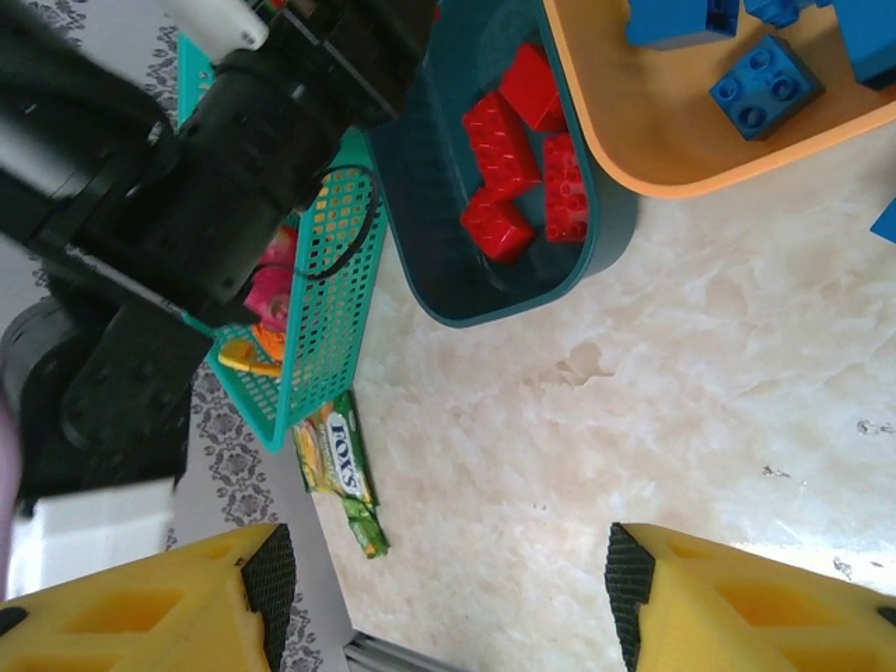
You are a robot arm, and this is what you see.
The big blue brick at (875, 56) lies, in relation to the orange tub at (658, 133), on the right side of it in the image.
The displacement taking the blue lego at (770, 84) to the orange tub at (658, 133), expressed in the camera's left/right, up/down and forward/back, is 3 cm to the left, 0 cm down and 5 cm forward.
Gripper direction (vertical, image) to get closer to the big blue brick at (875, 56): up.
